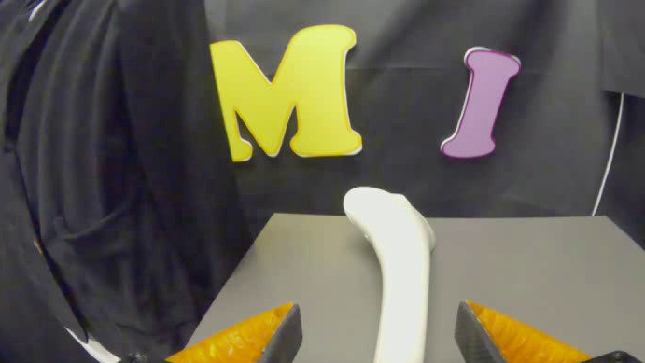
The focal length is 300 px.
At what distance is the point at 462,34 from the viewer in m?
0.526

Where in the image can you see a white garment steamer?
(399, 299)

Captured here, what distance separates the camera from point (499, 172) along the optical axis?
65.9 cm

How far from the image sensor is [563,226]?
0.326 meters

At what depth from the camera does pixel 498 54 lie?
535 mm

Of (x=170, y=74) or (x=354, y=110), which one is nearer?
(x=170, y=74)

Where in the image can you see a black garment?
(115, 159)

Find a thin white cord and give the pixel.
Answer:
(609, 159)

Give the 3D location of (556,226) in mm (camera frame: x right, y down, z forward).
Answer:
(331, 73, 331)

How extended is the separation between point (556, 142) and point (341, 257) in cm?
65.1

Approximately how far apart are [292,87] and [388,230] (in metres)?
0.463

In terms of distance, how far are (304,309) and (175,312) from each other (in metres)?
0.132

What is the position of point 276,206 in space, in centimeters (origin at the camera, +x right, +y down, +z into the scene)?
(-11.5, 7.0, 74.2)

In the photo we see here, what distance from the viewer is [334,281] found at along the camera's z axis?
0.284 metres

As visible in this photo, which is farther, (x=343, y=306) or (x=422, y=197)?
(x=422, y=197)

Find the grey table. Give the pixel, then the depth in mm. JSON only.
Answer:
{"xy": [572, 280], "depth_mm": 220}

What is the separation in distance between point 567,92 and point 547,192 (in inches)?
12.56

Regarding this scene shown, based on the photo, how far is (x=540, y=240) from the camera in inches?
12.00

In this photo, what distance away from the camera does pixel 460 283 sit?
257 millimetres

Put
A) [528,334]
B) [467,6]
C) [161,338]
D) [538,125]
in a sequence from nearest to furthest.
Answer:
[528,334]
[161,338]
[467,6]
[538,125]

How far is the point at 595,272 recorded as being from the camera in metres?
0.217
